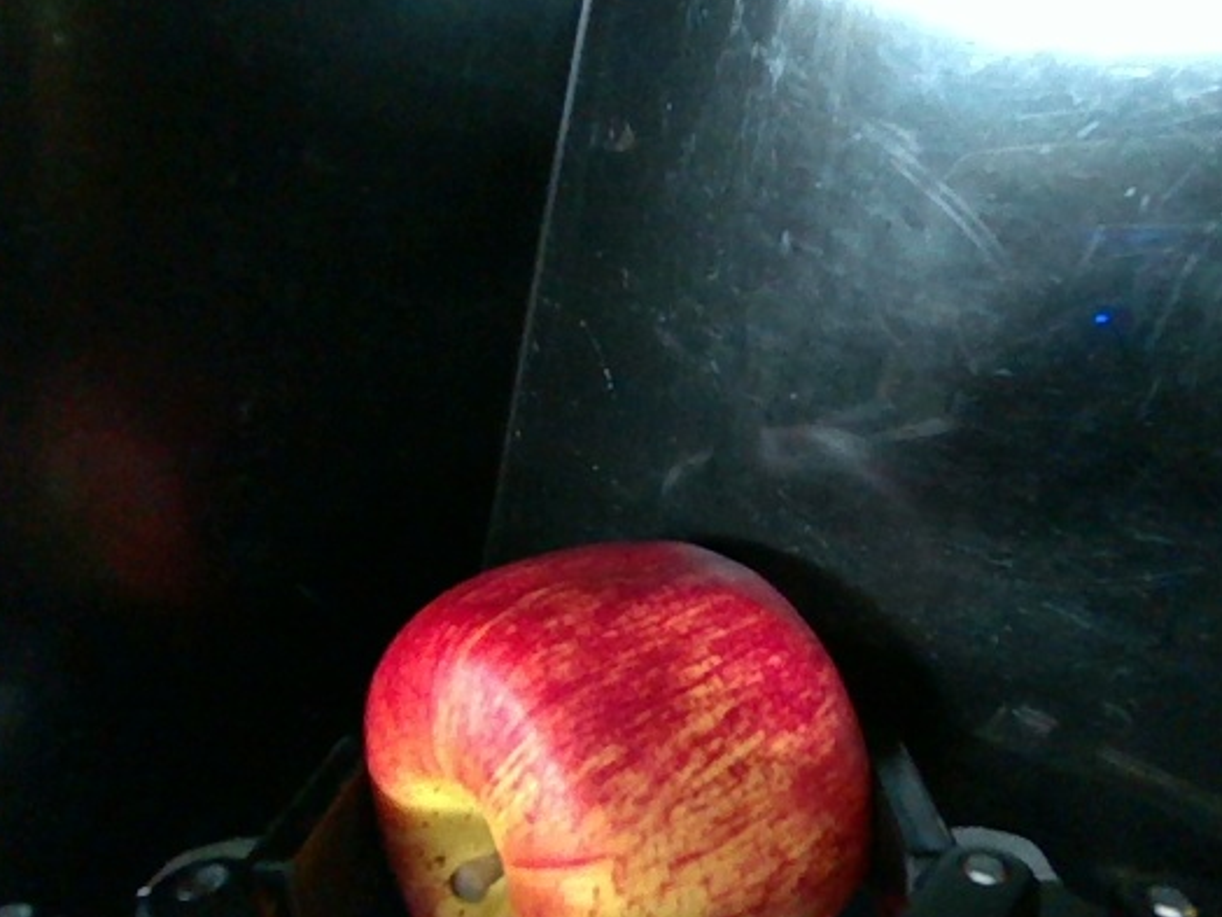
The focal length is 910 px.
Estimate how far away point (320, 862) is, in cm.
12.2
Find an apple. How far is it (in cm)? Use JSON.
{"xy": [619, 750], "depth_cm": 11.2}
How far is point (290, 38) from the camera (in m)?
0.119
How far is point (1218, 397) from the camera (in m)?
0.124
